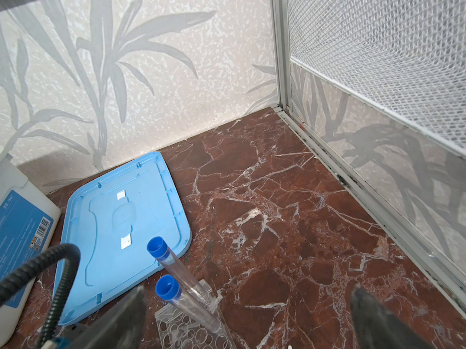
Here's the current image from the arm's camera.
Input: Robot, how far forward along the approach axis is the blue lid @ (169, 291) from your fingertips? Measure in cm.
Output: Roughly 4.8 cm
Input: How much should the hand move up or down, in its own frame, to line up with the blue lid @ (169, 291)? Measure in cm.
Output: 5.9 cm down
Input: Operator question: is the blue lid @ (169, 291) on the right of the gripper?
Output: No
